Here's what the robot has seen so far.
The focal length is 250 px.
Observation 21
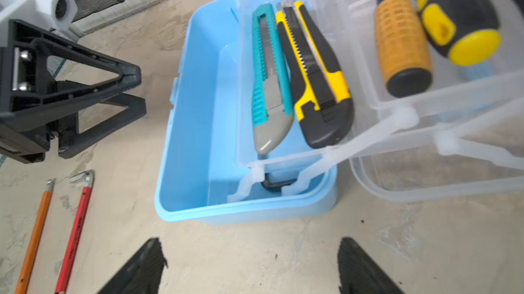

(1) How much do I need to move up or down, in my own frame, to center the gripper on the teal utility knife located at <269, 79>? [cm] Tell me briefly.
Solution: Approximately 2.3 cm up.
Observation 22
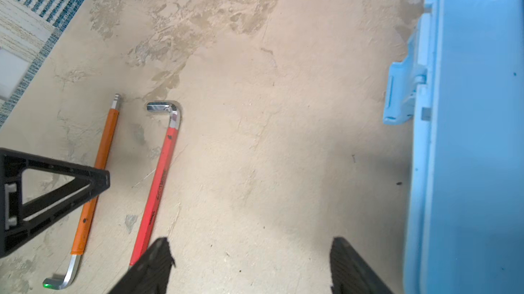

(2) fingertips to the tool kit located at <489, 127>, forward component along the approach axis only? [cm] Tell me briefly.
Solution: 8.1 cm along the approach axis.
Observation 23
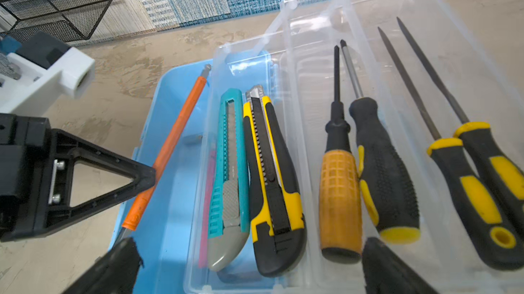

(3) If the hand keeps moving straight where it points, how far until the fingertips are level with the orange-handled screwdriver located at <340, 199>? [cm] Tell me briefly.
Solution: The orange-handled screwdriver located at <340, 199>: 3.5 cm.
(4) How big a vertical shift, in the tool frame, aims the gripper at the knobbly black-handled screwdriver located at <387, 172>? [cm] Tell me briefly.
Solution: It's 0.6 cm up.
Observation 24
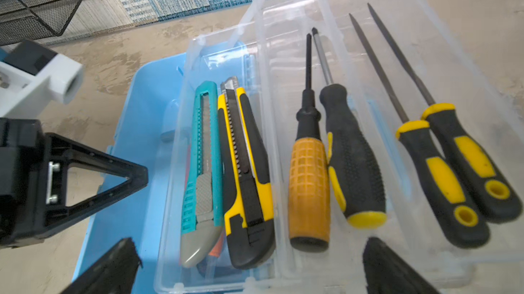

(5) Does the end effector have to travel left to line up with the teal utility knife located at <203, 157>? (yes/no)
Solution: yes
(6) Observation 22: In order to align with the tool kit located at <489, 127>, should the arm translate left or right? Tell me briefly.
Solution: Right, judging by the image.
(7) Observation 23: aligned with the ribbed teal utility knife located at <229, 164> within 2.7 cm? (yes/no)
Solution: no
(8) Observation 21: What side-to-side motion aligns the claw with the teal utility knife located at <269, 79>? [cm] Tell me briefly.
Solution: 1.8 cm to the right, roughly.
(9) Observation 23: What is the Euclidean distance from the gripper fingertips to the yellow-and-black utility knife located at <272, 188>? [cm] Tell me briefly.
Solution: It's 8.9 cm.
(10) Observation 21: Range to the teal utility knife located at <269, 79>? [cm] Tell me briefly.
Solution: I'd say 19.9 cm.
